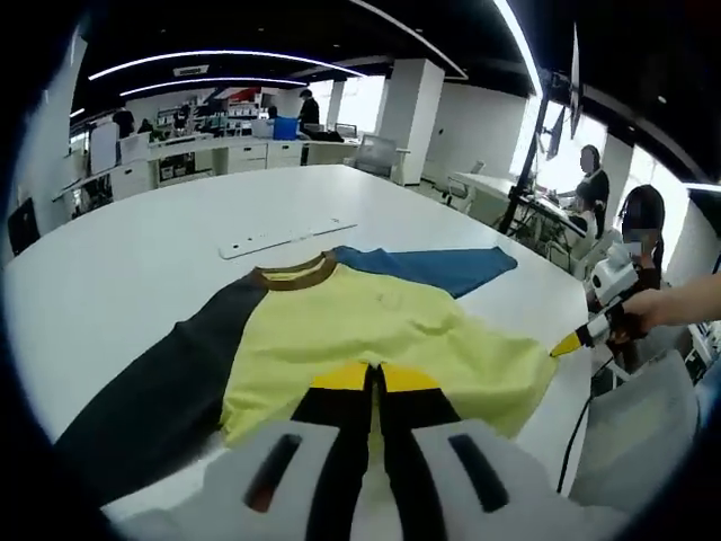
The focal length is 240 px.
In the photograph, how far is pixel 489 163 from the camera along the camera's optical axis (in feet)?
13.369

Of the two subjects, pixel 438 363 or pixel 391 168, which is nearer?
pixel 438 363

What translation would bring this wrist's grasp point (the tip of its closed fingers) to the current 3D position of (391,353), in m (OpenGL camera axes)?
(0.024, -0.047, -0.121)

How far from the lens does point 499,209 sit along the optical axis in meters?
2.118

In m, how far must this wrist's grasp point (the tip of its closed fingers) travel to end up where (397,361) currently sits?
0.129

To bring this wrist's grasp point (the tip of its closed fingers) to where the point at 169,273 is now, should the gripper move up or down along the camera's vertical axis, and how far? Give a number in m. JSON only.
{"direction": "up", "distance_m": 0.036}

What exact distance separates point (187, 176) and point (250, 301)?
4298mm

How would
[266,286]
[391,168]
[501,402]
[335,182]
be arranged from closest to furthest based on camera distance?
[501,402], [266,286], [335,182], [391,168]

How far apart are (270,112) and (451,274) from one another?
4.665m

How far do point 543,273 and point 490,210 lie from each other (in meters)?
1.953

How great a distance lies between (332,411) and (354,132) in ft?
15.668

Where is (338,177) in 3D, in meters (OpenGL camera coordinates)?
(-0.129, 0.337, -0.882)

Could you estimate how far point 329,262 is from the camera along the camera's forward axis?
35.9 cm

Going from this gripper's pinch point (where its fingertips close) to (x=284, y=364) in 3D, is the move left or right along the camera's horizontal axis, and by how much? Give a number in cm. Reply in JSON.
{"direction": "left", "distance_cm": 8.2}

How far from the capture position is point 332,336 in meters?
0.243

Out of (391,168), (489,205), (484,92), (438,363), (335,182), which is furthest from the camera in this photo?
(484,92)

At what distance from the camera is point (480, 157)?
13.596 ft

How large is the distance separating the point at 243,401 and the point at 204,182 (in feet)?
2.629

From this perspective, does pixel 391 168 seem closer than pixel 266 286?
No

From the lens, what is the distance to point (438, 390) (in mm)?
84

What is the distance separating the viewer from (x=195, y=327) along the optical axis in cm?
21.0

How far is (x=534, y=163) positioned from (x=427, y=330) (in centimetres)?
91.0

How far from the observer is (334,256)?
1.228 ft

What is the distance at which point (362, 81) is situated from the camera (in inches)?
184.68

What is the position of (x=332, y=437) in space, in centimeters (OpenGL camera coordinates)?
(-1.2, -5.2, -5.7)

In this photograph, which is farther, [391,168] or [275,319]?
[391,168]

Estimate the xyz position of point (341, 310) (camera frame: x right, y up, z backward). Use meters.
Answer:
(-0.036, -0.057, -0.286)
